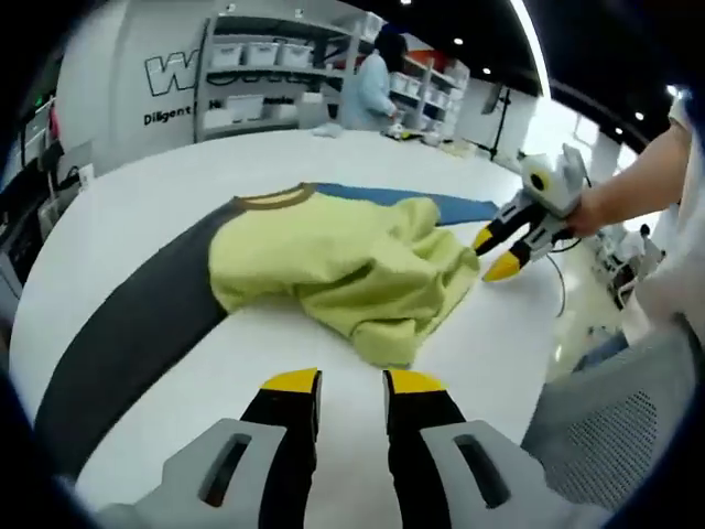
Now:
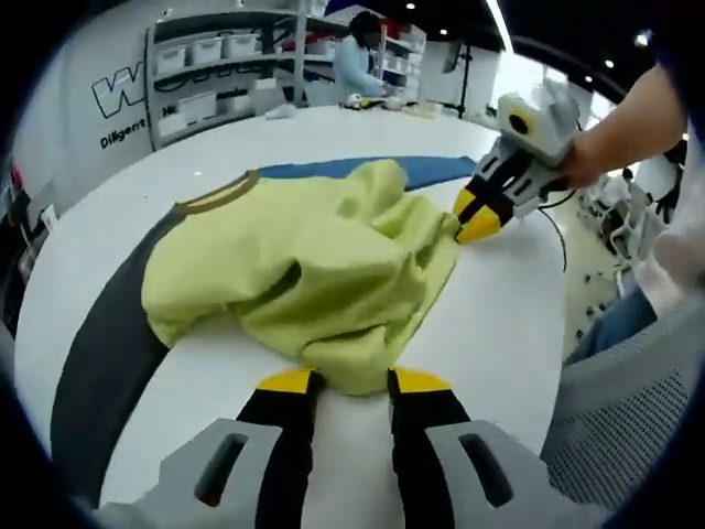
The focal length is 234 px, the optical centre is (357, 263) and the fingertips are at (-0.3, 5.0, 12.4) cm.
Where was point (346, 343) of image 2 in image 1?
[388, 326]
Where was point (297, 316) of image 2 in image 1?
[353, 303]
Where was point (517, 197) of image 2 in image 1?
[533, 244]
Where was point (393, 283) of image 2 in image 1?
[424, 291]
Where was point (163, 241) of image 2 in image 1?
[226, 227]
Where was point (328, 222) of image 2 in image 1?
[379, 239]
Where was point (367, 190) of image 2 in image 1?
[409, 221]
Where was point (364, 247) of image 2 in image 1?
[408, 261]
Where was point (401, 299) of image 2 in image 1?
[426, 304]
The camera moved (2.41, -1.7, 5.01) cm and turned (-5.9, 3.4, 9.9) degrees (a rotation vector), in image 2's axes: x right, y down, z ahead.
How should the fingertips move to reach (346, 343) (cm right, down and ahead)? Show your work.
Match in image 1: (388, 326)
Lens distortion: small
With the camera's turn undone = (388, 326) rotated by (5.9, -3.4, -9.9) degrees = (382, 296)
Parallax in y = 296 − 343 = -47 px
Pixels from centre = 296 − 263 = 33 px
Depth = (focal length × move down − pixels from centre × move ahead) / parallax = (234 × (-1.7) − 33 × 5.01) / (-47) = (-397.8 − 165.33) / (-47) = -563.13 / (-47) = 12.0 cm
Right of the camera ≈ -0.6 cm
Down from the camera ≈ 4.3 cm
From the fingertips = (right, down, depth) − fingertips = (-0.6, 4.3, 12.0) − (-0.3, 5.0, 12.4) = (-0.3, -0.7, -0.4) cm
If I closed now, would that point be between the fingertips? yes
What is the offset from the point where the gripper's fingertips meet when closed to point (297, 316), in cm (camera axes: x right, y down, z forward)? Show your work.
Match in image 1: (353, 303)
Lens distortion: small
With the camera's turn undone = (353, 303) rotated by (5.9, -3.4, -9.9) degrees = (344, 280)
Parallax in x = 344 − 297 = 47 px
Pixels from centre = 344 − 357 = -13 px
Depth = (focal length × move right − pixels from centre × move ahead) / parallax = (234 × 2.41 − (-13) × 5.01) / 47 = (563.94 − (-65.13)) / 47 = 629.07 / 47 = 13.4 cm
Right of the camera ≈ -3.5 cm
Down from the camera ≈ 3.2 cm
From the fingertips = (right, down, depth) − fingertips = (-3.5, 3.2, 13.4) − (-0.3, 5.0, 12.4) = (-3.2, -1.8, 1.0) cm
If I closed now, would that point be between the fingertips? no
